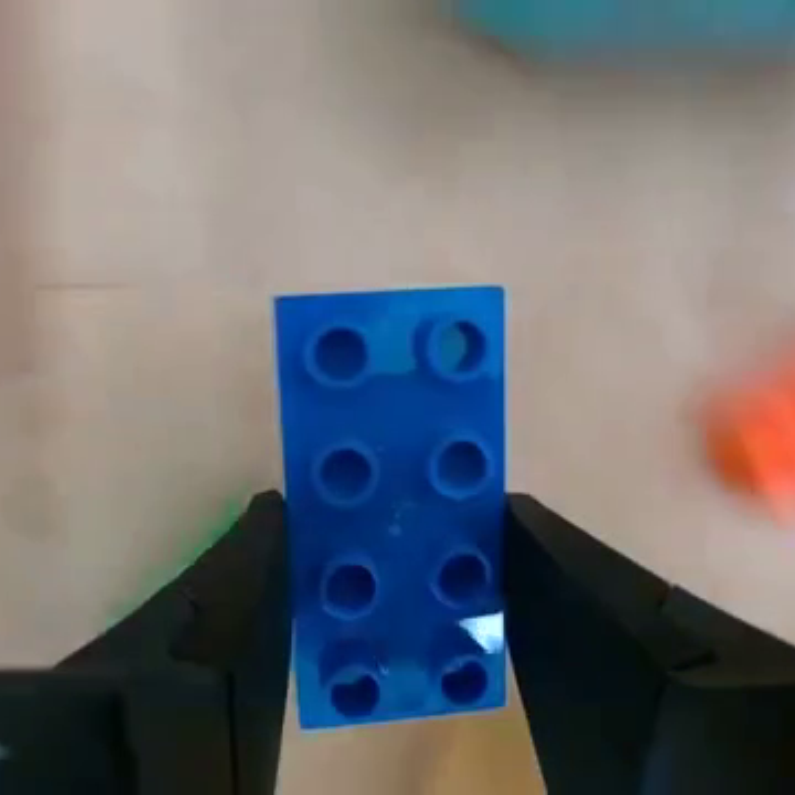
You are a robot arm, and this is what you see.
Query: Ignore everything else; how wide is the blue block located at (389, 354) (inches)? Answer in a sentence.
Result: The real-world width of the blue block located at (389, 354) is close to 1.2 inches.
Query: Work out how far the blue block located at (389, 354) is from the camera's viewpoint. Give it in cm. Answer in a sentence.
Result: Relative to the camera, the blue block located at (389, 354) sits at a depth of 9.4 centimetres.
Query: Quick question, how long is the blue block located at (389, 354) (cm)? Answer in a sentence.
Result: Measured along its longest side, the blue block located at (389, 354) is about 5.9 centimetres.
